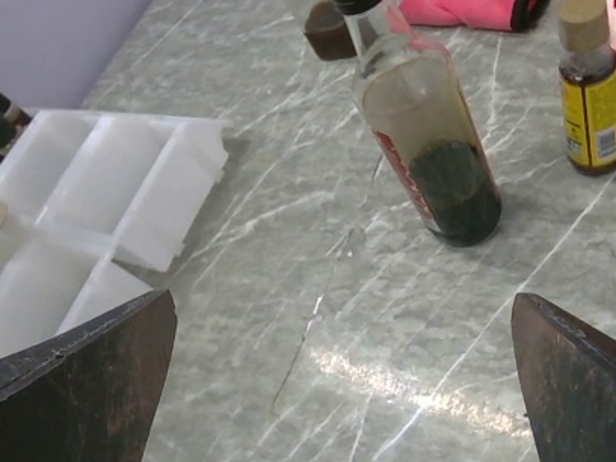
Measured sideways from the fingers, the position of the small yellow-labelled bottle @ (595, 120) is 0.167m to the right.
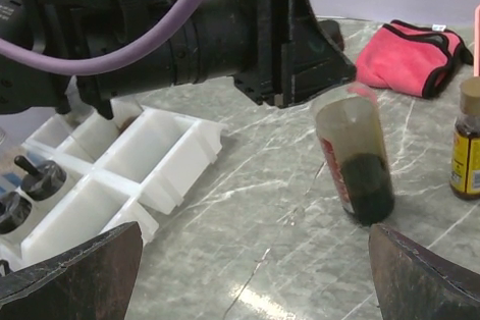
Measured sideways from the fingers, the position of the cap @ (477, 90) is 0.195m to the right.
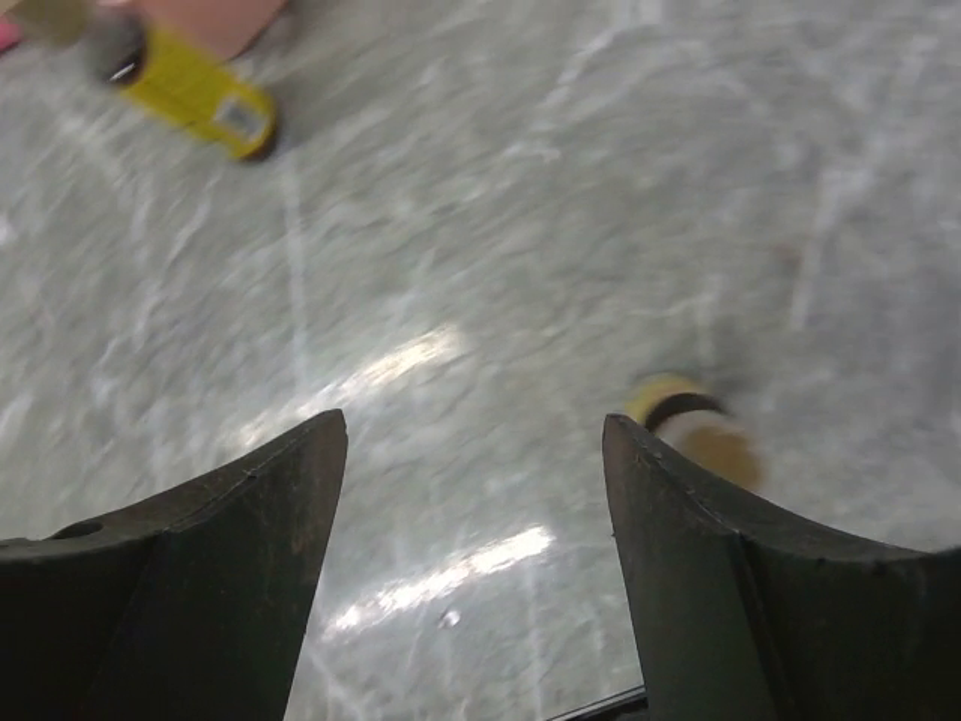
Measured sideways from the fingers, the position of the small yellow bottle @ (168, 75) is 0.143m to the left.
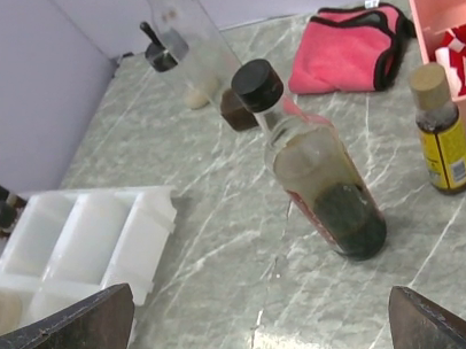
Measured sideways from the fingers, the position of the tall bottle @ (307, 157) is 0.029m to the right.
